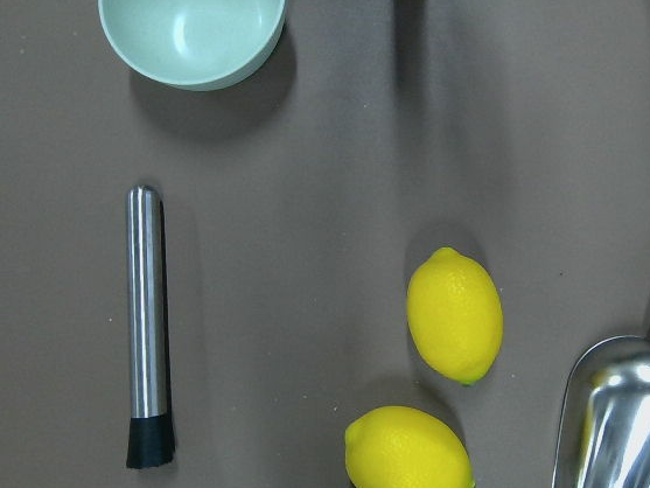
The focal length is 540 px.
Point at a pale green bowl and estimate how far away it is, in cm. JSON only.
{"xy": [193, 26], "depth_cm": 42.8}
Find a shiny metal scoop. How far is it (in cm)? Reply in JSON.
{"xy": [630, 427], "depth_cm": 36.7}
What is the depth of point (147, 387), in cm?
39.2
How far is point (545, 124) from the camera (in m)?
0.41
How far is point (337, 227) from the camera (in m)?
0.41
